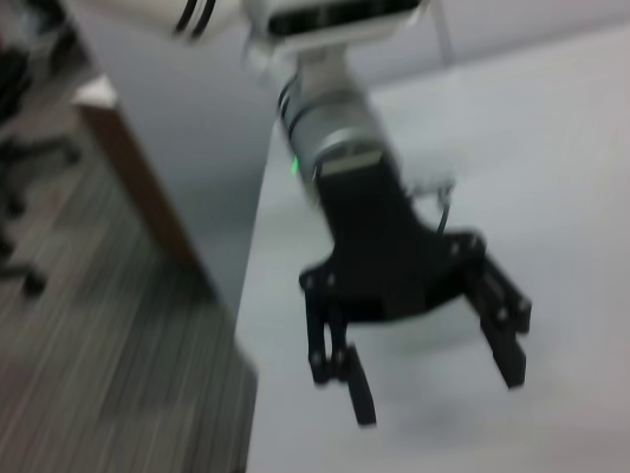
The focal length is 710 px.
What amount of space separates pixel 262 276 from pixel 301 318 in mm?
71

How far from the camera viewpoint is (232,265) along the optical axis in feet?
3.407

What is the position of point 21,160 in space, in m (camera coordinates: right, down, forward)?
(-1.218, -0.317, 3.033)

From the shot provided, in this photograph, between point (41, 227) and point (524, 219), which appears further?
point (41, 227)

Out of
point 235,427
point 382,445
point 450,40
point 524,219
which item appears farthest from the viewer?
point 235,427

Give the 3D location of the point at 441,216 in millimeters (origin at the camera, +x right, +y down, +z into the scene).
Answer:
(100, -15, 563)

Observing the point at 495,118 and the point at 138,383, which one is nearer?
the point at 495,118

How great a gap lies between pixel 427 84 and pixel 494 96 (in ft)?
0.301

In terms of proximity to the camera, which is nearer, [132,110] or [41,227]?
[132,110]

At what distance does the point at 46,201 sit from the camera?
277.5cm

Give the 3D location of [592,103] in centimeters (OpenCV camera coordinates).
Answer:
(24.7, -11.8, 63.8)

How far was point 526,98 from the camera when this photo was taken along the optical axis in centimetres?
68.1

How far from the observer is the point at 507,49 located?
0.813 meters

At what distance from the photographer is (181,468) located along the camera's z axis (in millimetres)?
1494

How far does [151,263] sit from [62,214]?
2.130 feet

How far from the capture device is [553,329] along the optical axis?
0.433 m

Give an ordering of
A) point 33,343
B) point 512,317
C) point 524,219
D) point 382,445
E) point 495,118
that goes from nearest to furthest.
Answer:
1. point 512,317
2. point 382,445
3. point 524,219
4. point 495,118
5. point 33,343

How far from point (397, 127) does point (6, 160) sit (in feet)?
8.238

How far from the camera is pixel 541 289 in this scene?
0.465 m

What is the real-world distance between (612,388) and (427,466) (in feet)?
0.358

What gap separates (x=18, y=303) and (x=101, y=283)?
0.908 ft

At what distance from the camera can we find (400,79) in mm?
835

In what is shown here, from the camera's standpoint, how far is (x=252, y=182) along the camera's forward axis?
3.099ft
